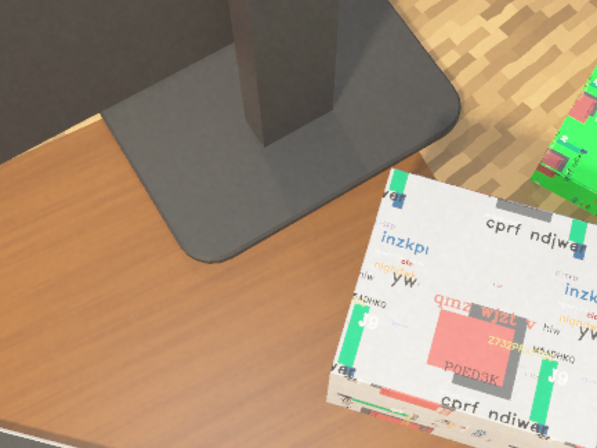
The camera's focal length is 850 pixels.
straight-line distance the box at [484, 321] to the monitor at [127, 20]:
9.4 in
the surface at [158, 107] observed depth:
23.3 in
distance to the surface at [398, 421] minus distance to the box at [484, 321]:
2.6 in
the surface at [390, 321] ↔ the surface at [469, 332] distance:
1.6 in
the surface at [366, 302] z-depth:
17.7 in
